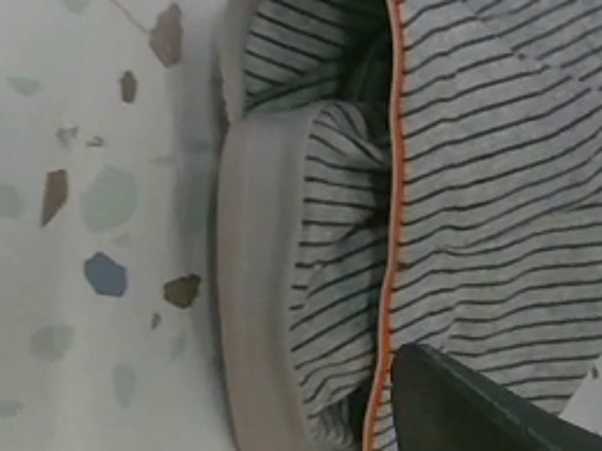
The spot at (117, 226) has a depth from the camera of 28.4 cm.
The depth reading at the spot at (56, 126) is 27.5 cm.
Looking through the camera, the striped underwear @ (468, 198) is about 27.5 cm away.
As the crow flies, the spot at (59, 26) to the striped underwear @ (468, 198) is 13.3 cm.
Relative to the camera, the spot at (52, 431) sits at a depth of 26.9 cm.
